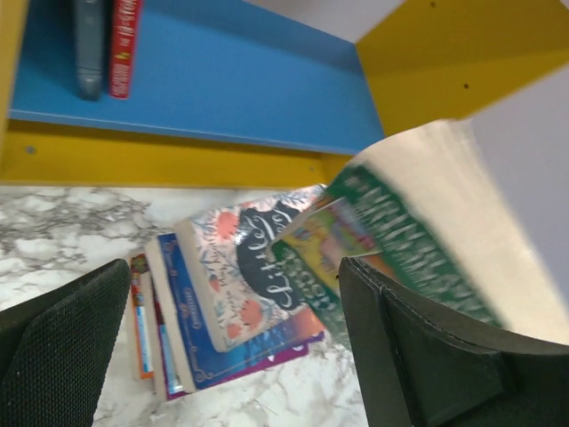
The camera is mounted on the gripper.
camera to the surface at (547, 350) distance pls
Use millimeters. Format: JSON
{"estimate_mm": 63}
Checking: how far is the surface at (140, 59) from the surface at (384, 270) in millimeters? Format: JSON
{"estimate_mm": 295}
Is the surface at (384, 270) further away from the camera than the surface at (272, 82)? Format: JSON
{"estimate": false}
Depth of the surface at (7, 285) from the viewer in millimeters? Format: JSON
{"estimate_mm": 344}
Checking: how far is the surface at (413, 320) from my camera right now in millimeters? Format: JSON
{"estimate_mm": 88}
